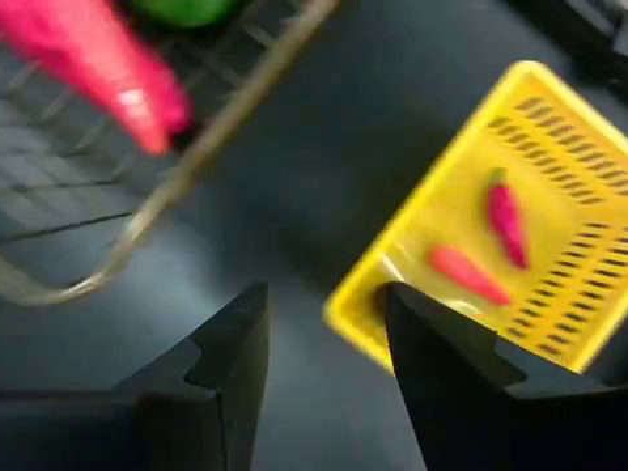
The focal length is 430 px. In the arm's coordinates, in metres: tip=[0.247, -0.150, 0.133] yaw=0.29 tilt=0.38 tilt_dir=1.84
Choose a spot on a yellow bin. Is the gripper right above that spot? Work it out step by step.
Yellow bin: pixel (611, 213)
Spot straight below the gripper: (312, 269)
Error right in the picture ≈ 0.165 m
Error up in the picture ≈ 0.032 m
Picture right, in the arm's axes = (cos(yaw), sin(yaw)) = (cos(0.29), sin(0.29)) = (0.958, 0.286)
Picture up, in the arm's axes = (-sin(yaw), cos(yaw)) = (-0.286, 0.958)
Move = error right × picture right + error up × picture up = 0.165 × (0.958, 0.286) + 0.032 × (-0.286, 0.958) = (0.149, 0.078) m
New position = tip + move = (0.247, -0.150) + (0.149, 0.078) = (0.396, -0.072) m
Length of the move = √(0.149² + 0.078²) = 0.168 m
Lined up (within 0.02 m)? 0.168 ≥ 0.02, so no
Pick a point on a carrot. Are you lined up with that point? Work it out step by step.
Carrot: pixel (452, 263)
Spot straight below the gripper: (312, 269)
Error right in the picture ≈ 0.082 m
Error up in the picture ≈ 0.004 m
Picture right, in the arm's axes = (cos(yaw), sin(yaw)) = (cos(0.29), sin(0.29)) = (0.958, 0.286)
Picture up, in the arm's axes = (-sin(yaw), cos(yaw)) = (-0.286, 0.958)
Move = error right × picture right + error up × picture up = 0.082 × (0.958, 0.286) + 0.004 × (-0.286, 0.958) = (0.077, 0.027) m
New position = tip + move = (0.247, -0.150) + (0.077, 0.027) = (0.324, -0.123) m
Length of the move = √(0.077² + 0.027²) = 0.082 m
Lined up (within 0.02 m)? 0.082 ≥ 0.02, so no
